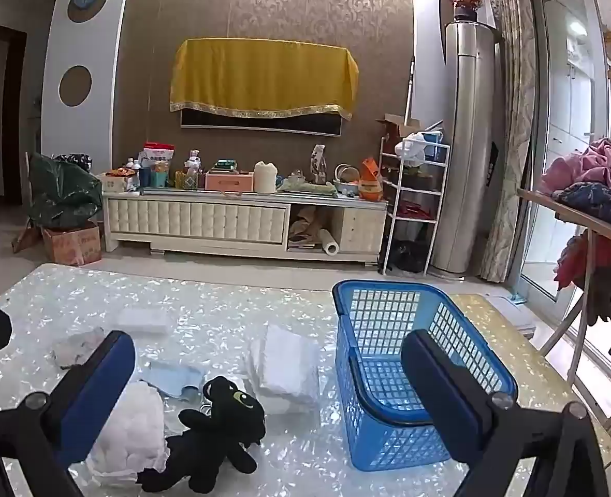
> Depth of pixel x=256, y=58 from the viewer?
Maybe 1.71 meters.
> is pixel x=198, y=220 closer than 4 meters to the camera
Yes
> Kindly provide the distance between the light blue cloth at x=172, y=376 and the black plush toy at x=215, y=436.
roughly 0.17 meters
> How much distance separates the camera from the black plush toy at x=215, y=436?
Close to 0.26 meters.
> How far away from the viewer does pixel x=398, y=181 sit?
Depth: 1.73 meters.
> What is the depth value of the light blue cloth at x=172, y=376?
Roughly 0.39 meters.
